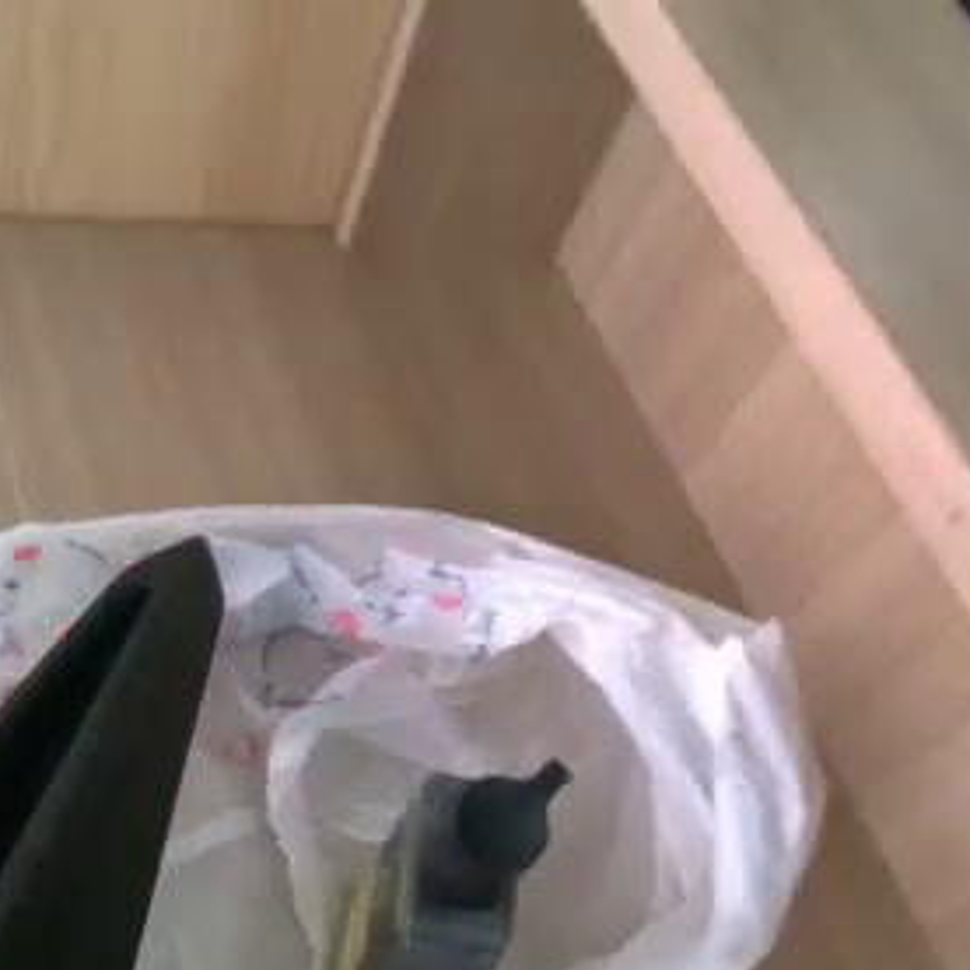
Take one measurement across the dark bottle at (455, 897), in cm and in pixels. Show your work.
Physical size ≈ 4.8 cm
Edges: (378, 865), (511, 920)
Size in pixels = √((511 - 378)² + (920 - 865)²) = 144 px
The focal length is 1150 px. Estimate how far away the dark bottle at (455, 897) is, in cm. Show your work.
Depth = focal length × physical size / size in pixels = 1150 × 4.8 / 144 = 38.3 cm
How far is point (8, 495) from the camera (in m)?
0.483
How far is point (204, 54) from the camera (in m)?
0.524
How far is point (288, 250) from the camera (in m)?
0.612
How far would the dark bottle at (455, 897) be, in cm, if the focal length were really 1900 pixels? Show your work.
Depth = focal length × physical size / size in pixels = 1900 × 4.8 / 144 = 63.3 cm
